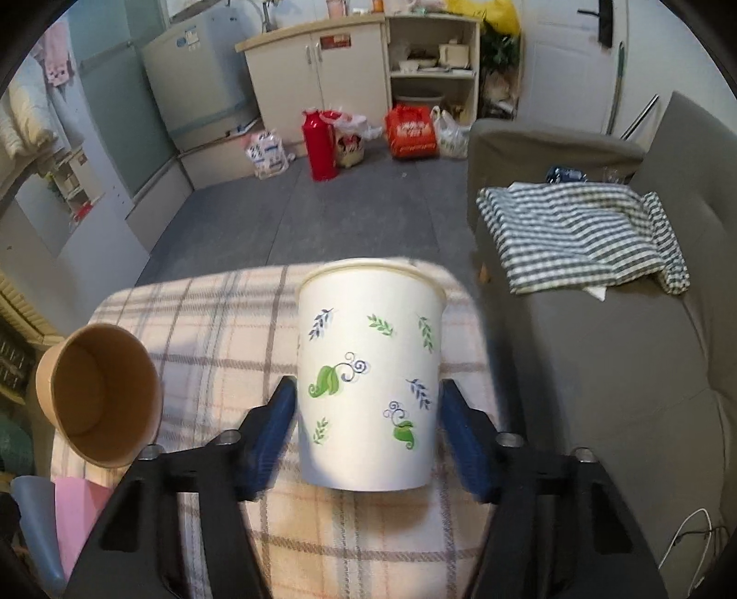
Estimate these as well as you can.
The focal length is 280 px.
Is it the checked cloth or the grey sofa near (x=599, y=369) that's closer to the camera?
the grey sofa
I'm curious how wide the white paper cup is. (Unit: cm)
5.4 centimeters
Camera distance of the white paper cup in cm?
9.1 centimeters
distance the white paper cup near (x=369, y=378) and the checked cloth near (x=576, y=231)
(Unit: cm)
57.3 centimeters
